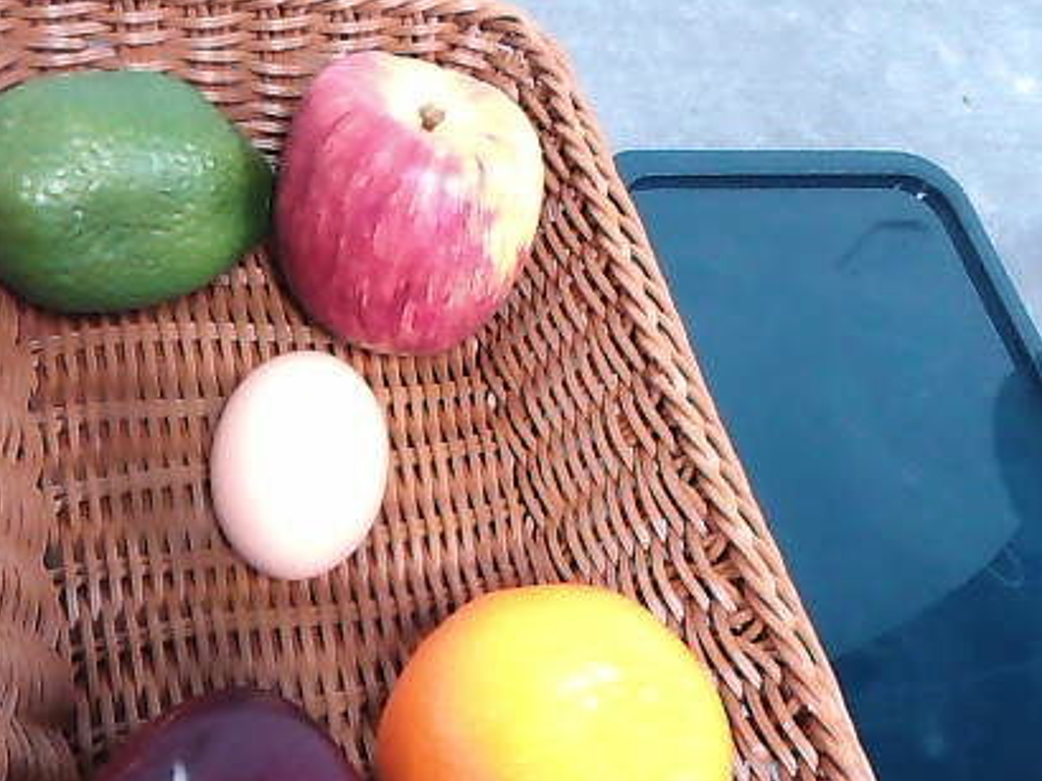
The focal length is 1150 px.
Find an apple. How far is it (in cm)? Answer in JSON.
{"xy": [410, 184], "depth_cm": 28.2}
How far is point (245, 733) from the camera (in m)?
0.22
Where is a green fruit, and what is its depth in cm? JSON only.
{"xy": [97, 189], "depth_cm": 27.8}
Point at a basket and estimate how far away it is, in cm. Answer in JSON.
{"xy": [59, 591], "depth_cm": 28.0}
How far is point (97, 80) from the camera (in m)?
0.28
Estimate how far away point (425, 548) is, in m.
0.32
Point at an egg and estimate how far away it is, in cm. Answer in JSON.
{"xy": [301, 438], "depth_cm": 27.3}
